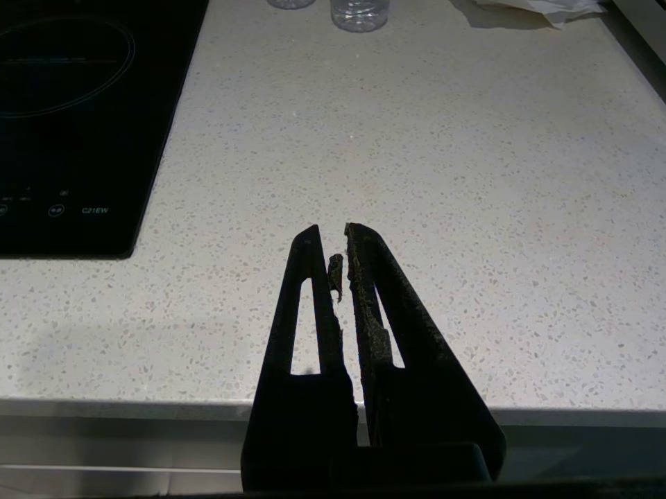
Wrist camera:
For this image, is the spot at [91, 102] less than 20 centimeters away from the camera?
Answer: No.
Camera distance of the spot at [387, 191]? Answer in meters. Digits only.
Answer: 0.357
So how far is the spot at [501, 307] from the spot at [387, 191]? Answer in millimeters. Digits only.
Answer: 122
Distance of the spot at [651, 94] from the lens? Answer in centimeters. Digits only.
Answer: 43.9
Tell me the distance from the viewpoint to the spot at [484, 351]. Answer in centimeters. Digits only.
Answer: 28.5
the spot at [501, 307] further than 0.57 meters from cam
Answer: No.
